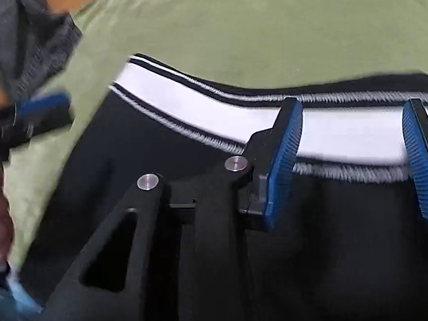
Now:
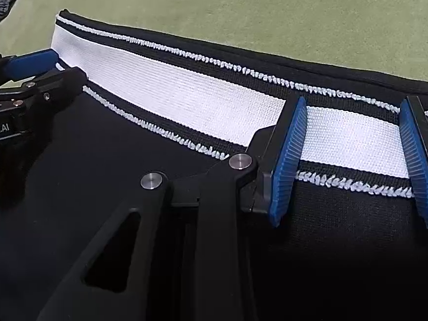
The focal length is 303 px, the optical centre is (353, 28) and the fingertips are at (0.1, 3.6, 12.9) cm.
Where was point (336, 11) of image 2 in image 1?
[368, 60]
